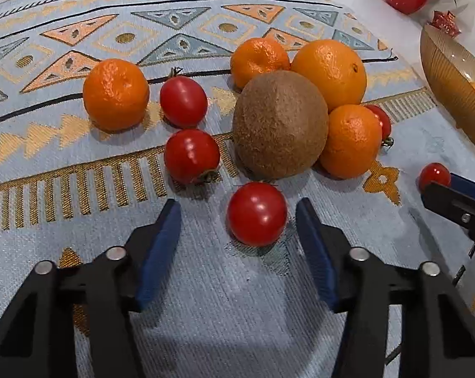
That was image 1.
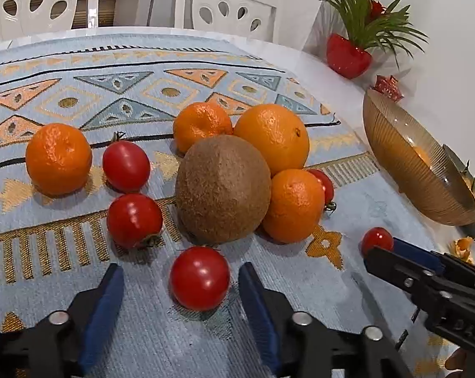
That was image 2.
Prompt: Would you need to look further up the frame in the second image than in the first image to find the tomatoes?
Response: no

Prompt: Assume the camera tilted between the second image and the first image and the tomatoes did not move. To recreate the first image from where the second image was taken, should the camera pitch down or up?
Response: down

